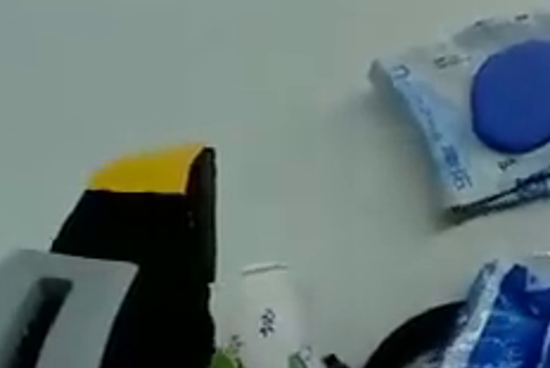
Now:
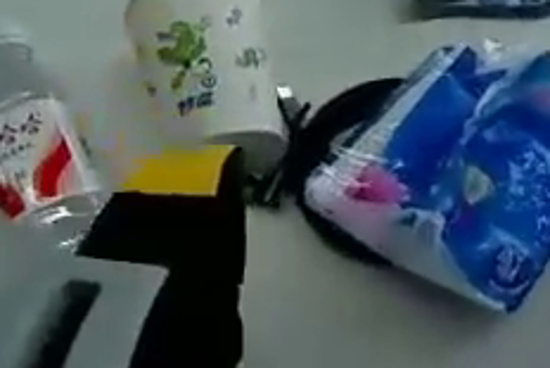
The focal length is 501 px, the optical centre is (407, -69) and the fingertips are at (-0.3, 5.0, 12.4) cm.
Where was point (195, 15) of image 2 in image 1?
[227, 337]
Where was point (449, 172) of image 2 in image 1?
out of view
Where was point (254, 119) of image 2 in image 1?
out of view
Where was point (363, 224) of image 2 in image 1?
out of view
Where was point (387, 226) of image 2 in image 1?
out of view
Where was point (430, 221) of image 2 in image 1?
out of view
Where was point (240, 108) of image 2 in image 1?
out of view
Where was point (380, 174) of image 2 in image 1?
out of view
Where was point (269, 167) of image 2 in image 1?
out of view
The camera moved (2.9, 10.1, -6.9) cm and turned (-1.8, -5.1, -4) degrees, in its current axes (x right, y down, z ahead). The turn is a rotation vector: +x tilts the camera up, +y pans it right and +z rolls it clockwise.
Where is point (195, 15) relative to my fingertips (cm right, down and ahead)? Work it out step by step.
In image 1: (227, 337)
Lens distortion: too large to triangulate
Depth by eye: about 20.7 cm
Right of the camera: about -9.4 cm
Down from the camera: about 3.7 cm
Offset = (right, down, depth) - fingertips = (-9.4, 3.7, 20.7) - (-0.3, 5.0, 12.4) = (-9.1, -1.3, 8.3) cm
Between the fingers? no
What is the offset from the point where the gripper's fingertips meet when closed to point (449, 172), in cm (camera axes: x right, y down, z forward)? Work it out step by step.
In image 1: out of view, so can't triangulate
Depth by eye: about 18.7 cm
Right of the camera: about 1.7 cm
Down from the camera: about 9.8 cm
Offset = (right, down, depth) - fingertips = (1.7, 9.8, 18.7) - (-0.3, 5.0, 12.4) = (2.0, 4.8, 6.3) cm
Between the fingers? no
